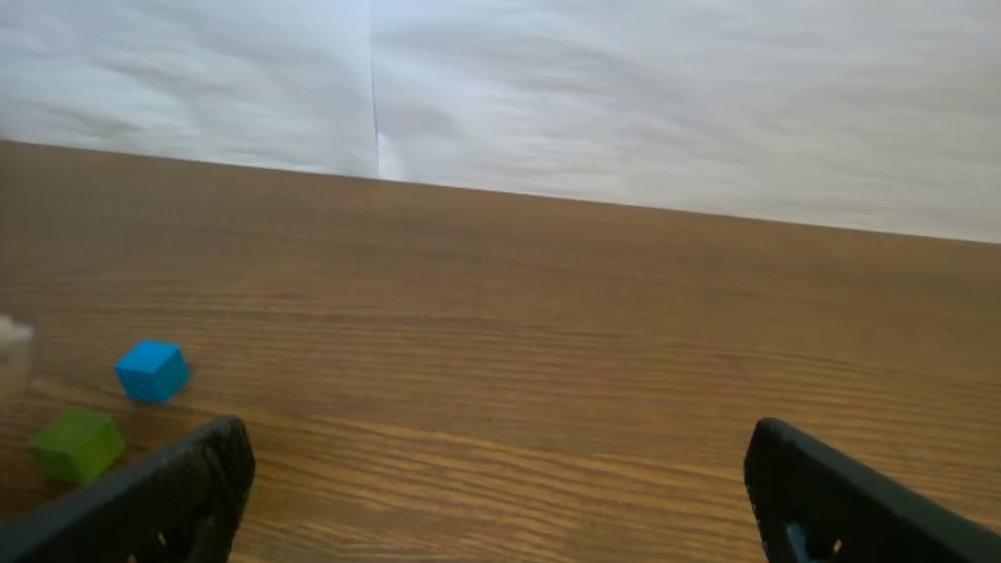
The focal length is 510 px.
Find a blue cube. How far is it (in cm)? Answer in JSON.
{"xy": [152, 371], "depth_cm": 31.2}
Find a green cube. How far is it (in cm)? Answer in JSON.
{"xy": [77, 446], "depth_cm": 25.8}
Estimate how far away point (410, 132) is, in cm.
61.4
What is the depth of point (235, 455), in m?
0.095
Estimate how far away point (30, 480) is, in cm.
26.9
